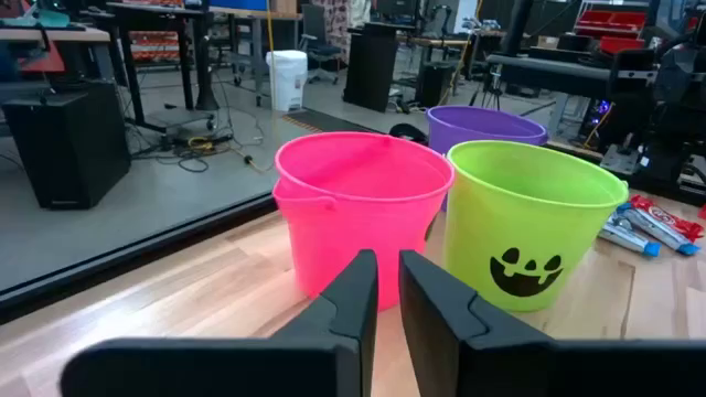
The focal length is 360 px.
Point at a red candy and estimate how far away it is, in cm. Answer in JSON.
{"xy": [682, 225], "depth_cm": 46.0}
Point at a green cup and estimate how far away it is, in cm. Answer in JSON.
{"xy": [501, 247], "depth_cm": 28.2}
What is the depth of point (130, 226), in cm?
185.9
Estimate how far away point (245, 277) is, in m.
0.33
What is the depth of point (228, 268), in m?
0.33
